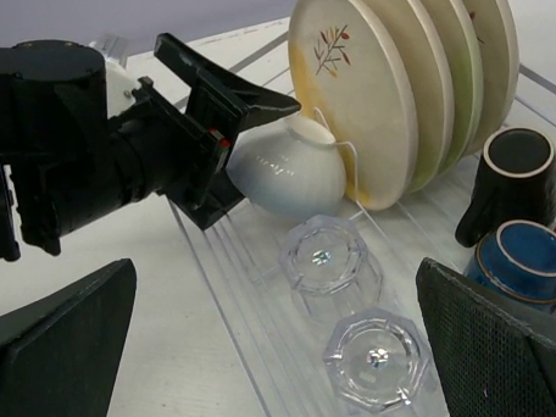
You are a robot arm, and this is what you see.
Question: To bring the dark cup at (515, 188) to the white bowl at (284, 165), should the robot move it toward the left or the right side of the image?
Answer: left

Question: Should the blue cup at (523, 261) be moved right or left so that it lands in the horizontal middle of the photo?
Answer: left

